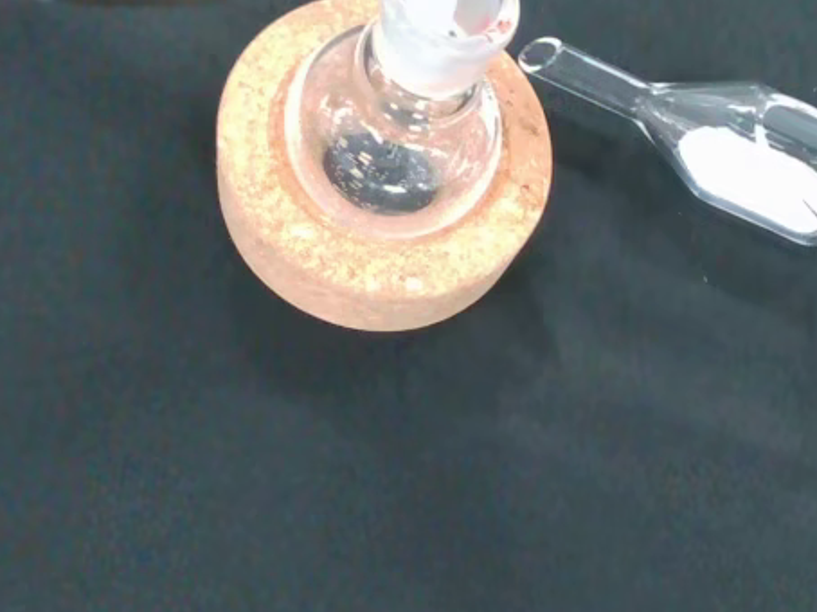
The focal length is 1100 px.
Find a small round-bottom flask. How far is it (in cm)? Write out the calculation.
Pixel: (393, 128)
Edges: (295, 73), (495, 100)
Span in pixels = √((495 − 295)² + (100 − 73)²) = 202 px
Real span ≈ 4.6 cm
Depth = focal length × real span / span in pixels = 1100 × 4.6 / 202 = 25.0 cm
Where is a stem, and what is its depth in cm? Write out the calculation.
Pixel: (553, 62)
Edges: (526, 48), (637, 101)
Span in pixels = √((637 − 526)² + (101 − 48)²) = 123 px
Real span ≈ 3.4 cm
Depth = focal length × real span / span in pixels = 1100 × 3.4 / 123 = 30.4 cm
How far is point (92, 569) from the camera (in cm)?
24.1
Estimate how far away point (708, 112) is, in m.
0.30
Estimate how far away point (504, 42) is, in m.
0.21
